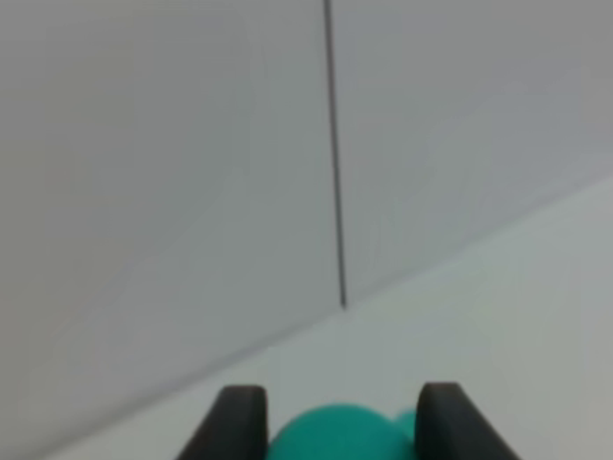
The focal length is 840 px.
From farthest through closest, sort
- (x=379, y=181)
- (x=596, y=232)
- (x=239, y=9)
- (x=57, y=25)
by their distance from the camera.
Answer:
1. (x=596, y=232)
2. (x=379, y=181)
3. (x=239, y=9)
4. (x=57, y=25)

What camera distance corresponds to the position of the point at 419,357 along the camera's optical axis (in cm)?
57.8

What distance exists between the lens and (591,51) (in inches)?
26.10

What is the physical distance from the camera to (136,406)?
55.6 cm

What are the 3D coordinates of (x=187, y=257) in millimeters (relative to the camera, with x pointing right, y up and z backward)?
(-75, -18, -535)

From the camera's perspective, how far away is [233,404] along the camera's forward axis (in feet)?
0.37

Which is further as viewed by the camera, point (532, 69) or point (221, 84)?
point (532, 69)

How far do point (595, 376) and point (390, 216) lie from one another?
0.18 m

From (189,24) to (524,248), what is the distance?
349mm

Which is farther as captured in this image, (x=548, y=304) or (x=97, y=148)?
(x=548, y=304)

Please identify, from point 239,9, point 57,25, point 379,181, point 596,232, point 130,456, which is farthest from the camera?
point 596,232

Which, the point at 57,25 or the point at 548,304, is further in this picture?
the point at 548,304

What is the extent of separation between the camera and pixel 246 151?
513 mm

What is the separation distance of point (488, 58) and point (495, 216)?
151 millimetres

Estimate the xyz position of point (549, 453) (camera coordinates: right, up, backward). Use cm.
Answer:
(14.6, -13.4, -50.8)

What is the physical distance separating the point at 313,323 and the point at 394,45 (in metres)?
0.21

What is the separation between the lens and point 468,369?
0.57 metres

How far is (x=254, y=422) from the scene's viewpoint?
107 mm

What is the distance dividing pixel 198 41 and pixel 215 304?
190 millimetres

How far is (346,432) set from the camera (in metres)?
0.11

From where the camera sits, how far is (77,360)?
528 mm

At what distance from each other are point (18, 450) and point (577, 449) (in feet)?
1.11

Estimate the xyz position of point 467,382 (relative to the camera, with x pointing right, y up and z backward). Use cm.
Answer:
(10.6, -10.0, -55.6)
